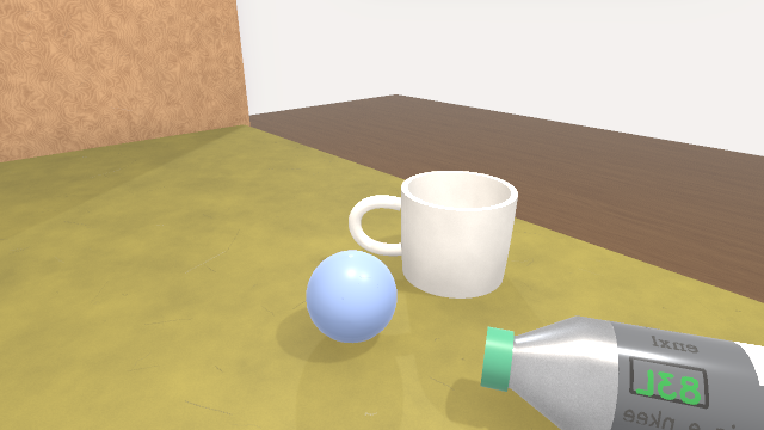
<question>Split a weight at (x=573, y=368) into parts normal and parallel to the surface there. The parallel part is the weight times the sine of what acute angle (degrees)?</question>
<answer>52°</answer>
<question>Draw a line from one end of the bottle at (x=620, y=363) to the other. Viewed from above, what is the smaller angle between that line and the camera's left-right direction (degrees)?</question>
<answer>17°</answer>
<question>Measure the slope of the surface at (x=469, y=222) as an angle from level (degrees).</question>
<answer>89°</answer>
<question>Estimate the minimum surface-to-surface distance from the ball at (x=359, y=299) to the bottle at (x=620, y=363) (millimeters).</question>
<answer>58 mm</answer>
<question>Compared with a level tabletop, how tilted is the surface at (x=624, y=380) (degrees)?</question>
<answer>47°</answer>
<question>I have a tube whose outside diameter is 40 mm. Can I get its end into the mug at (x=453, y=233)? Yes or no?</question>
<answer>Yes</answer>
